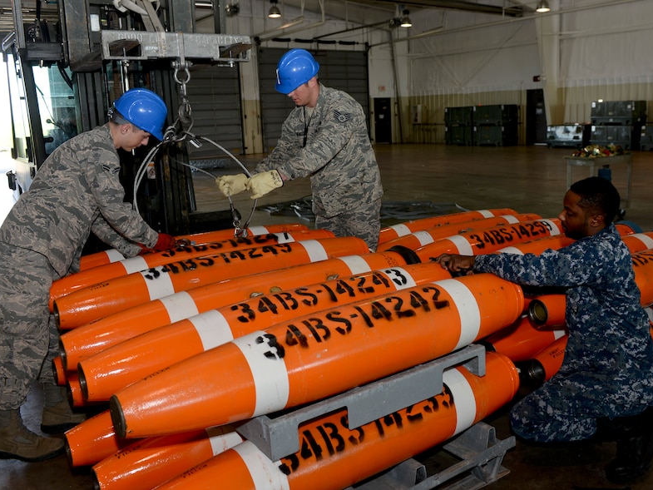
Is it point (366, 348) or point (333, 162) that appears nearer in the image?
point (366, 348)

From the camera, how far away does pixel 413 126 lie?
2886 centimetres

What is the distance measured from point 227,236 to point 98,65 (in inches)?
69.9

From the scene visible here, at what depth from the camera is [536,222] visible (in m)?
5.14

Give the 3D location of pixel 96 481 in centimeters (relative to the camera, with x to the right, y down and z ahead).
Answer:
(-100, 103, 254)

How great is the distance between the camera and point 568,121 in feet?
73.4

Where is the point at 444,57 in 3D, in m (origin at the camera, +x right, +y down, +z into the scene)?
(5.40, -8.55, 26.69)

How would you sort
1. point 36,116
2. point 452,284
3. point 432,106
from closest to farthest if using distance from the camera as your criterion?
1. point 452,284
2. point 36,116
3. point 432,106

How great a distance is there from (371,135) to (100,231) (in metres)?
25.6

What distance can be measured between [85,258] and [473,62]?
79.1ft

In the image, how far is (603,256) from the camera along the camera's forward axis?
111 inches

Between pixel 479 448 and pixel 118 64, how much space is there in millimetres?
3716

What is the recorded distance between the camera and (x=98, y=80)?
5836 mm

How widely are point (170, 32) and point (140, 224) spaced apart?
117 centimetres

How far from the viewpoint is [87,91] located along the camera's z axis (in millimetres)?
5770

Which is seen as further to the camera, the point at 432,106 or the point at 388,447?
the point at 432,106

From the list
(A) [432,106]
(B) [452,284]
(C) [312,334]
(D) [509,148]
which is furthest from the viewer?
(A) [432,106]

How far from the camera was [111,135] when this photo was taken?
11.4ft

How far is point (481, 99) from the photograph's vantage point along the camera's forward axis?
25.5 metres

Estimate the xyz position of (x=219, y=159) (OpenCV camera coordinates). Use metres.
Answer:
(-3.78, -3.02, 20.58)

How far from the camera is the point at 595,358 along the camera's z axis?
3000 mm

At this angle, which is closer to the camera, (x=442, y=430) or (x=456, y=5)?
(x=442, y=430)

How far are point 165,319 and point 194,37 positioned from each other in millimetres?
1761
